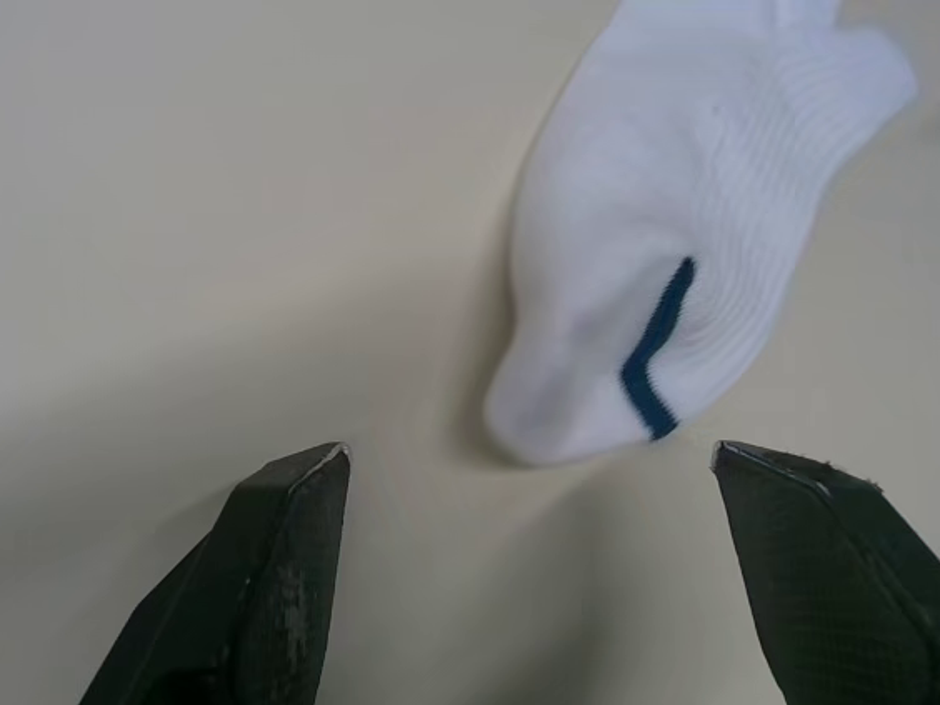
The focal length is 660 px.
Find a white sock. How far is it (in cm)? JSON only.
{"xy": [699, 134], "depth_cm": 17.6}
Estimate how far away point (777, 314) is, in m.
0.159
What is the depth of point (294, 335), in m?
0.115
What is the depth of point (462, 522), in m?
0.114
